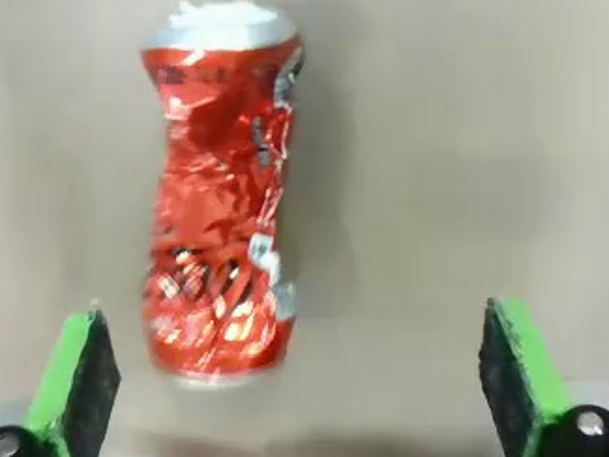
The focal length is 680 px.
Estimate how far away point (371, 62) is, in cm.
24.5
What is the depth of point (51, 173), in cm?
25.0
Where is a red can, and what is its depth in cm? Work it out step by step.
Location: (218, 244)
Edge pixels: (222, 2), (222, 381)
Span in the image = 381 - 2 = 379 px
Actual span: about 12.3 cm
Distance from the camera = focal length * actual span / span in the image = 680 * 12.3 / 379 = 22.1 cm
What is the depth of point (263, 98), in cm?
20.9
